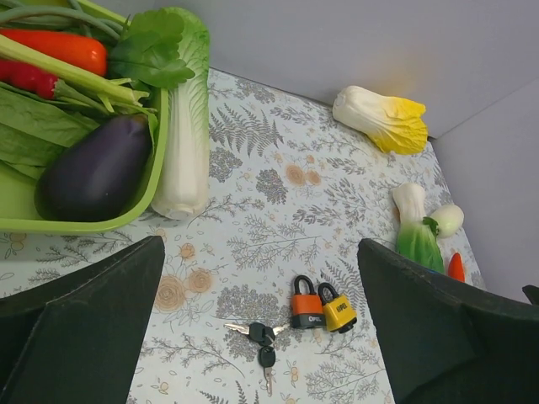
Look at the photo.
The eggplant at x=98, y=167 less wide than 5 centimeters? no
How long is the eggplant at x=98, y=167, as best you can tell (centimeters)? close to 12.3 centimeters
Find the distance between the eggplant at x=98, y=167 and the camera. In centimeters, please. Around 30.7 centimeters.
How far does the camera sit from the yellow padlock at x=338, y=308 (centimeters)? The yellow padlock at x=338, y=308 sits about 45.5 centimeters away.
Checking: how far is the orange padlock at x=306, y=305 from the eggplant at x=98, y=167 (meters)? I get 0.298 meters.
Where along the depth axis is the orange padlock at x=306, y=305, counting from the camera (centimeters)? Approximately 43.5 centimeters.
